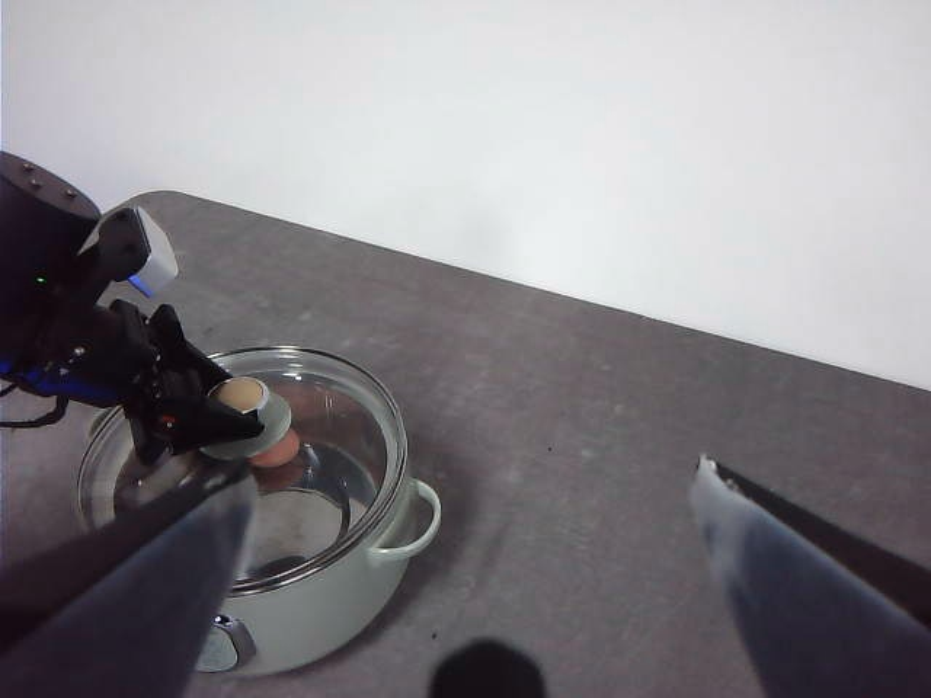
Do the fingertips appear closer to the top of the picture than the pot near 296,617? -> yes
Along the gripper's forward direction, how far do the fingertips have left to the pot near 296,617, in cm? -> 23.8 cm
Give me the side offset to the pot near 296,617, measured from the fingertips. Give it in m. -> 0.123 m to the left
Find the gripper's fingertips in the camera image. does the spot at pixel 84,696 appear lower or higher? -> lower
